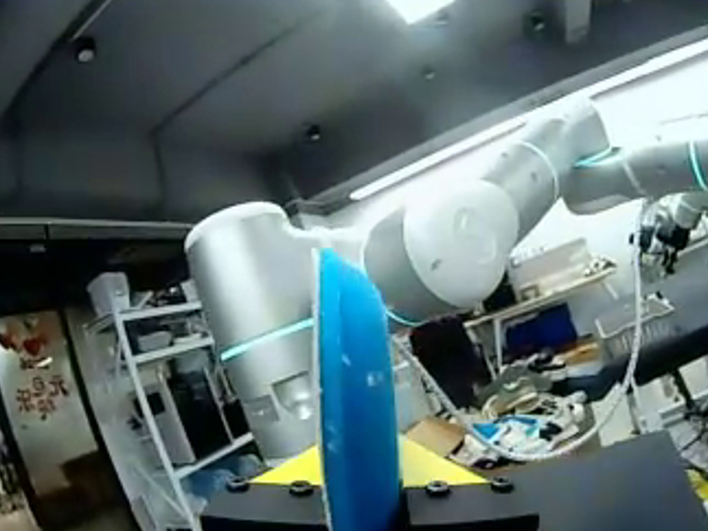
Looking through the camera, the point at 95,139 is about 3.36 meters away.
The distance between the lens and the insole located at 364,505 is 0.08 meters.
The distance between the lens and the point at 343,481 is 0.08 meters.
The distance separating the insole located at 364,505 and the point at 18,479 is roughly 3.59 meters.
